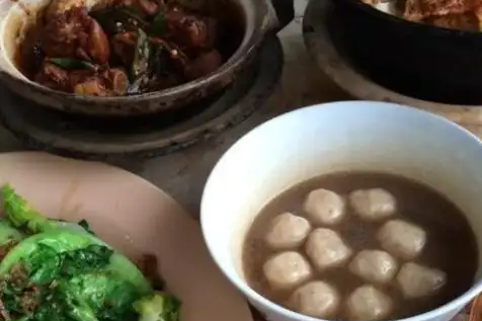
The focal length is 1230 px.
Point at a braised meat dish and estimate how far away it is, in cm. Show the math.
Position in the image: (122, 42)
Edge pixels: (20, 46), (231, 35)
Apparent size = sqrt((231 - 20)^2 + (46 - 35)^2) = 211 px
True size ≈ 12.2 cm
Distance from the camera = focal length * true size / apparent size = 1230 * 12.2 / 211 = 71.1 cm
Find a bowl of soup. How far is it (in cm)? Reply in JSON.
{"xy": [358, 223], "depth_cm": 64.7}
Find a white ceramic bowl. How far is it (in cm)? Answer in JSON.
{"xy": [374, 153], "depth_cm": 66.8}
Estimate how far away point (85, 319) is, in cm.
59.5
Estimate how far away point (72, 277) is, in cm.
61.0
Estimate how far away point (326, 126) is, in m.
0.659
